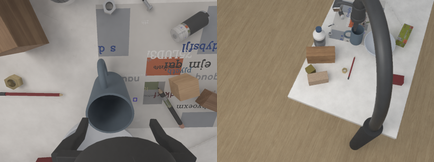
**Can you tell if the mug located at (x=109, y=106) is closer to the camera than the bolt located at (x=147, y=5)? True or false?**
false

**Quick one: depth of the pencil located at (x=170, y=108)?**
10.2 inches

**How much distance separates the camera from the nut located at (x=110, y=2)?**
7.4 inches

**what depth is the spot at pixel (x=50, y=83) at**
9.8 inches

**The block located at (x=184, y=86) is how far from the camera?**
8.3 inches

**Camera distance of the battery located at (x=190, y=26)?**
7.3 inches

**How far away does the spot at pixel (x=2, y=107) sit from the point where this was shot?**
10.6 inches

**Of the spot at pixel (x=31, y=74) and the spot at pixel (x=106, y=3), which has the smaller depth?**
the spot at pixel (x=106, y=3)

